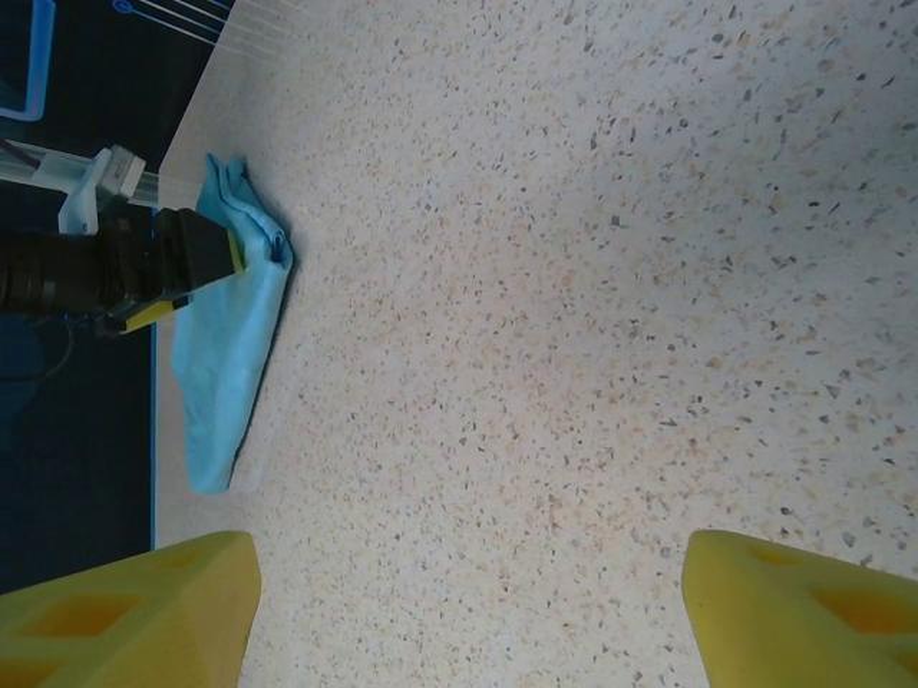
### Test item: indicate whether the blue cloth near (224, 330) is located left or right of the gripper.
left

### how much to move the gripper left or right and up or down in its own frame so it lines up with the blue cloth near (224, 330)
left: 7.4 inches; down: 4.2 inches

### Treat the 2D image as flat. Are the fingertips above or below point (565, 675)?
above

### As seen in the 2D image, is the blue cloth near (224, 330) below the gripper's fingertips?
no

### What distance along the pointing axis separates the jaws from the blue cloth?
13.0 inches

